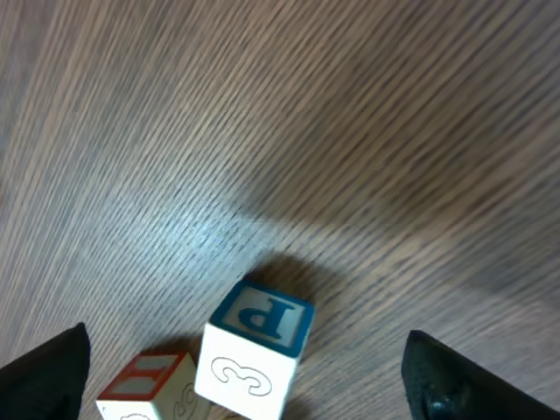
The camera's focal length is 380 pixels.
Input: distance from camera to the point at 204,197 in cm?
Output: It's roughly 13.4 cm from the lens.
Input: distance from camera to the point at 502,242 in cm?
Output: It's roughly 11.2 cm from the lens.
Input: distance from camera to the point at 474,205 in cm?
Output: It's roughly 11.1 cm from the lens.
Input: distance from camera to the point at 132,76 in cm?
Output: It's roughly 12.6 cm from the lens.
